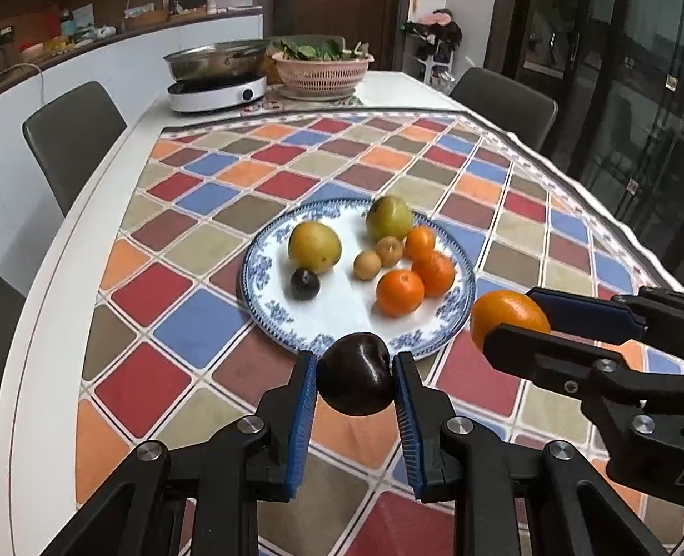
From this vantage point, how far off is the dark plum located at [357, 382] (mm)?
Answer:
107 mm.
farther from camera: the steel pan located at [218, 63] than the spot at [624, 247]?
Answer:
Yes.
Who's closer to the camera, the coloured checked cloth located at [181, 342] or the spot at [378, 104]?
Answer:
The coloured checked cloth located at [181, 342].
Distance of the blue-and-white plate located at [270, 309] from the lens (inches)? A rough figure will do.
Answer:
11 in.
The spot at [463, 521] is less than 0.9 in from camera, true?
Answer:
No.
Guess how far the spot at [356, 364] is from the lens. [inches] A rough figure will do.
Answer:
4 in.
